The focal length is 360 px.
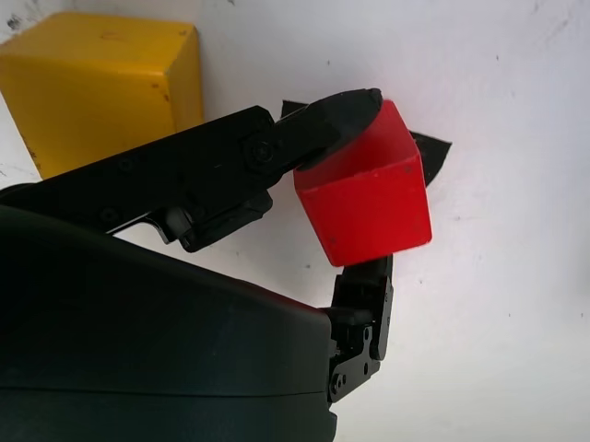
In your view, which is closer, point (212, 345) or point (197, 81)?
point (212, 345)

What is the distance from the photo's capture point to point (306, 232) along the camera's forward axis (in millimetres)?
215

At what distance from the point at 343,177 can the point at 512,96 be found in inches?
3.87

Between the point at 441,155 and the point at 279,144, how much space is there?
0.120 meters

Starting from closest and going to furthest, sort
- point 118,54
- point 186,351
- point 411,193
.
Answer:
point 186,351, point 118,54, point 411,193

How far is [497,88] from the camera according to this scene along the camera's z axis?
16.1 centimetres

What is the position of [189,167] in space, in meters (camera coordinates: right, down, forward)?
(-0.026, -0.013, 0.082)

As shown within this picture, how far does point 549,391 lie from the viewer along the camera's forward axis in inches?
15.94

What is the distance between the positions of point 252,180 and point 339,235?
0.193 feet

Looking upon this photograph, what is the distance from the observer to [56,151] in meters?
0.118

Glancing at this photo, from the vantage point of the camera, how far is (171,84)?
0.109 metres

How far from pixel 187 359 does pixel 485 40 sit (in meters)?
0.160

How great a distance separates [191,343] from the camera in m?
0.061

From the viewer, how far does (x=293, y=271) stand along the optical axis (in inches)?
9.39

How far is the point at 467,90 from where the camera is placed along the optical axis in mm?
161

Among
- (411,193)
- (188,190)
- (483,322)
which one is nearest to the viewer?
(188,190)

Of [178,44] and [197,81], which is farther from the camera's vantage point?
[197,81]

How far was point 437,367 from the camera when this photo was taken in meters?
0.351

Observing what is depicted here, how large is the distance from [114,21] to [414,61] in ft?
0.381

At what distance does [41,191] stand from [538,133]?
20.4 centimetres

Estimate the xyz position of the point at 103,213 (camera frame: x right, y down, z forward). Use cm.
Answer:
(-4.0, -0.2, 7.2)

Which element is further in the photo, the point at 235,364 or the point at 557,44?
the point at 557,44

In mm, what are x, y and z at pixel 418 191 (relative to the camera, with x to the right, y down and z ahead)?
(43, -12, 135)
